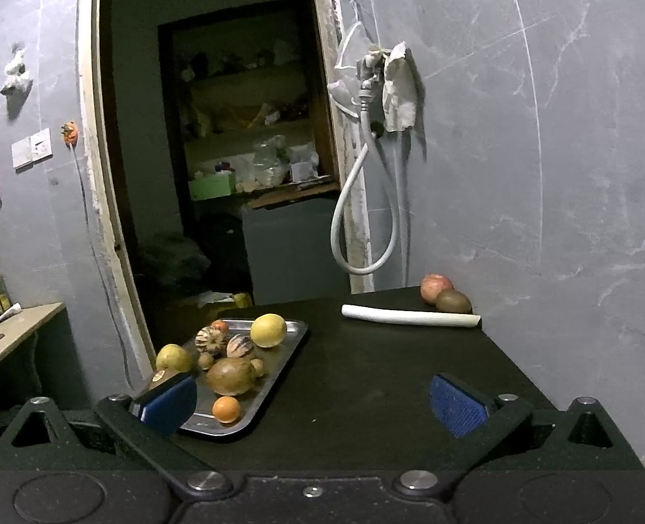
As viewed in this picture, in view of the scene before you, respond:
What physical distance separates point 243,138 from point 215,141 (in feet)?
0.581

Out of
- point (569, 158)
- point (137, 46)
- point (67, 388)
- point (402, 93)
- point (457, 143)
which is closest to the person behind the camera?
point (569, 158)

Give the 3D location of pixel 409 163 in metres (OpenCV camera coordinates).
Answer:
(0.214, -0.243, 0.853)

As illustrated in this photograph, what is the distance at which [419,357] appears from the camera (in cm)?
52.0

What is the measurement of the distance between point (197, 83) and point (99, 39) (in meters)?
1.252

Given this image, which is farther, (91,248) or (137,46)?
(137,46)

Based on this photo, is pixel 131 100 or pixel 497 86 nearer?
pixel 497 86

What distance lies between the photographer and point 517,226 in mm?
443

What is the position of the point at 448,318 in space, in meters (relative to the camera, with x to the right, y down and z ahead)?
(0.216, 0.094, 0.590)

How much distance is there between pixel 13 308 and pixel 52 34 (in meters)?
0.937

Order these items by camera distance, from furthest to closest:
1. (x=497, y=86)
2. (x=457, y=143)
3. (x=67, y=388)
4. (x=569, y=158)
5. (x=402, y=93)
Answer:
(x=67, y=388) > (x=402, y=93) > (x=457, y=143) > (x=497, y=86) > (x=569, y=158)

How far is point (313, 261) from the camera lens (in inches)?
56.91

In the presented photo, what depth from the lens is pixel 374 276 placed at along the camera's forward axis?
3.522 feet

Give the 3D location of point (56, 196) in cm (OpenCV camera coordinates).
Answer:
(-82.2, -22.3, 89.5)

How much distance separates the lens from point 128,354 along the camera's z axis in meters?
1.058

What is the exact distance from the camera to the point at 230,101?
81.02 inches

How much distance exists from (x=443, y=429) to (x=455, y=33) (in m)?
0.585

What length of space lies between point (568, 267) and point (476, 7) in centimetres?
38.4

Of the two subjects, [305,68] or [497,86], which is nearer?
[497,86]

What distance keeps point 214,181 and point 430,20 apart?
1.773m

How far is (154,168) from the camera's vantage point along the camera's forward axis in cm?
201.4

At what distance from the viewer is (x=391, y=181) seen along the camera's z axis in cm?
97.4

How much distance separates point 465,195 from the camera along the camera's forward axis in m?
0.586
